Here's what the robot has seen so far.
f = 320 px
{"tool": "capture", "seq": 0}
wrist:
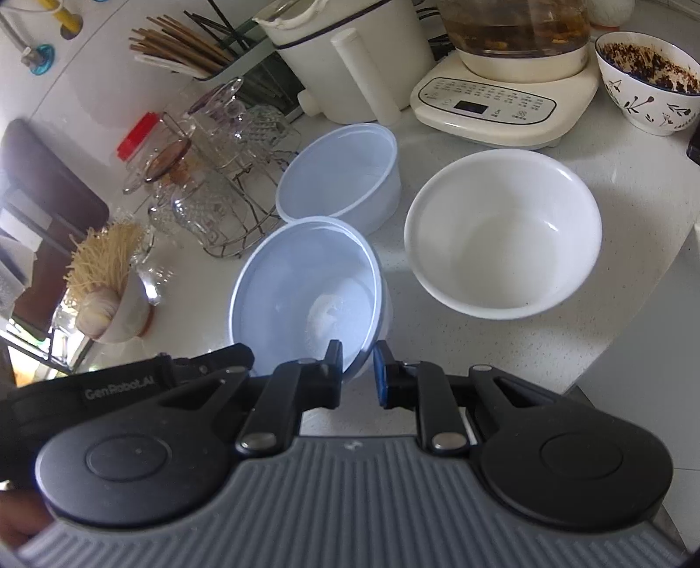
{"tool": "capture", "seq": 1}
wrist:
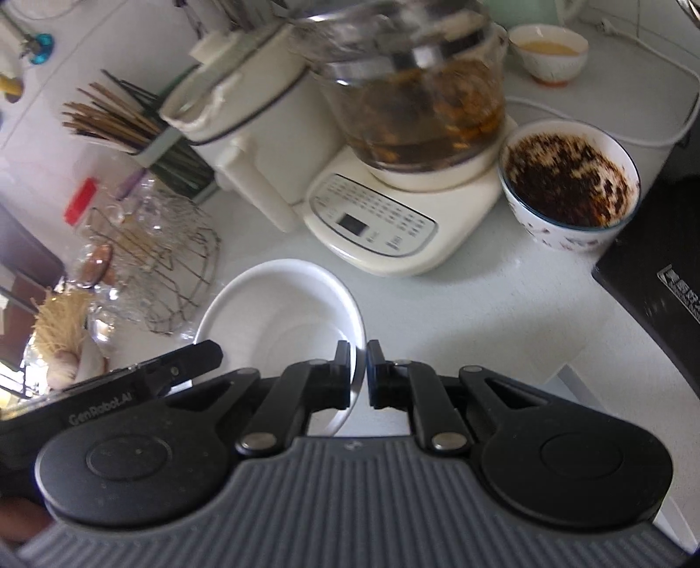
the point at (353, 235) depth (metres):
0.285
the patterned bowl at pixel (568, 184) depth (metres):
0.249
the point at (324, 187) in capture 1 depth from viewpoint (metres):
0.331
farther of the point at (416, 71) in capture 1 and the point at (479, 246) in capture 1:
point at (479, 246) in capture 1
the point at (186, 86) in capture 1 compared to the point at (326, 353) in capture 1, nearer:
point at (326, 353) in capture 1
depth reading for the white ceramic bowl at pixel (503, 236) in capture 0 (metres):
0.217
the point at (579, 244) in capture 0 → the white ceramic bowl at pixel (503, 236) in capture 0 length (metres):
0.065
